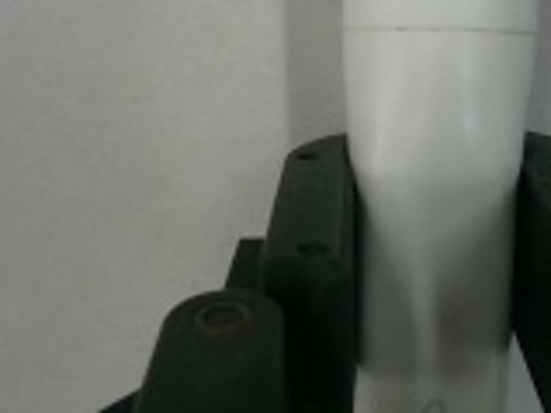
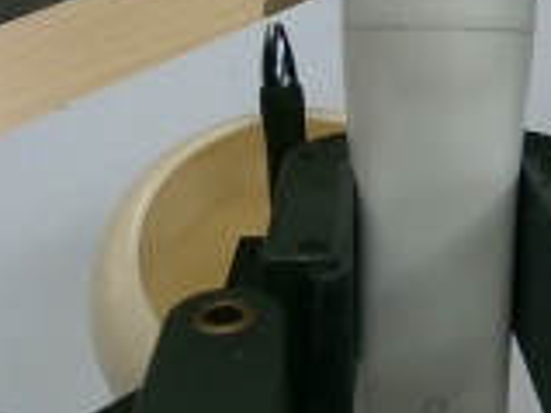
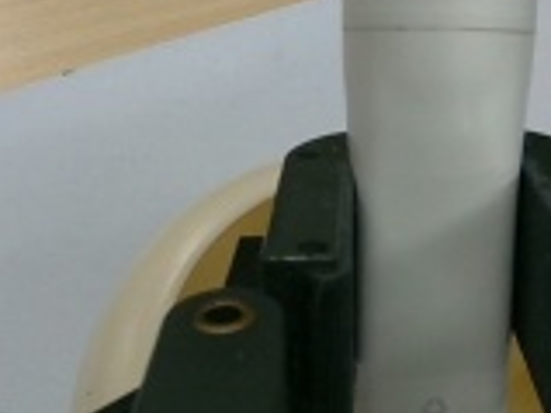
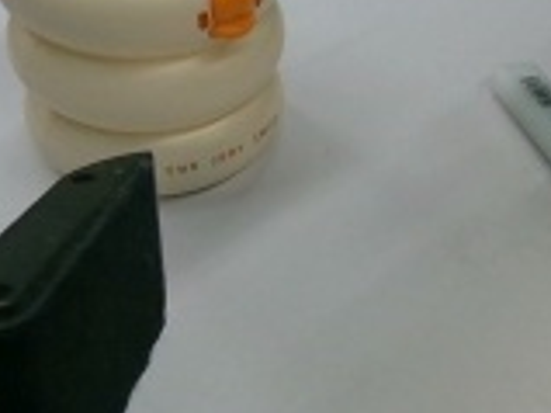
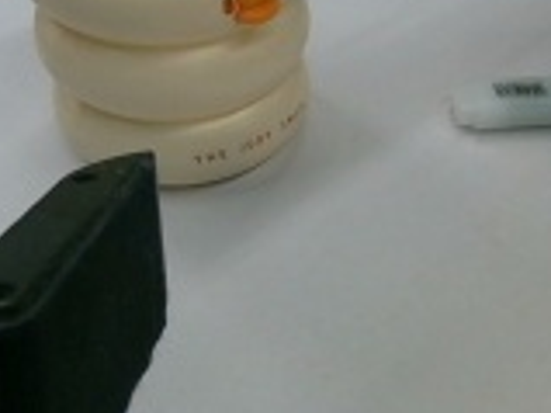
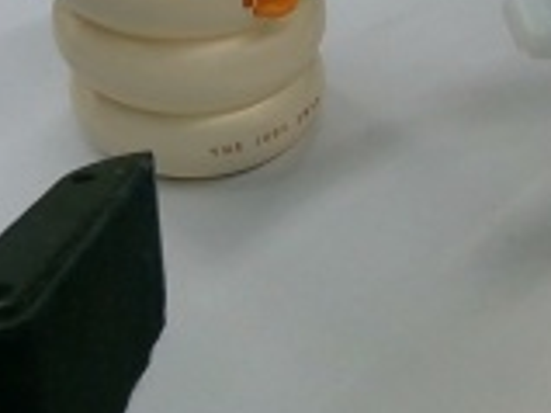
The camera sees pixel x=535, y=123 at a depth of 13 inches.
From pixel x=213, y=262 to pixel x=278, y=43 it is 3 inches.
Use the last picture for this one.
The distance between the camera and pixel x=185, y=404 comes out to 9 inches.
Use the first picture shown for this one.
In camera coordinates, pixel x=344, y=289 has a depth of 3 inches.
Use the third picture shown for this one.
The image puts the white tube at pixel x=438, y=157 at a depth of 3 inches.
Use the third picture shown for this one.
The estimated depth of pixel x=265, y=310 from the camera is 3 inches.
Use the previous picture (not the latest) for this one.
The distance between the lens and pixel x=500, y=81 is 13 inches.
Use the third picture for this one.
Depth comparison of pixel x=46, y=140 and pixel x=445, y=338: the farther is pixel x=46, y=140.
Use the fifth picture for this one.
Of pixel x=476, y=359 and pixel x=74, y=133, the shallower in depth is pixel x=476, y=359.
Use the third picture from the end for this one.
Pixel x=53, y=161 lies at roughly 12 inches from the camera.
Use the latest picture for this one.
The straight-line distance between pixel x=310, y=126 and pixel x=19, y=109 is 5 inches.
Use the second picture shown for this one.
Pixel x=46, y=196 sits 13 inches from the camera.
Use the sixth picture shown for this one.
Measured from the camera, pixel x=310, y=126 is 12 inches away.
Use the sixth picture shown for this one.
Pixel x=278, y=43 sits 10 inches from the camera.
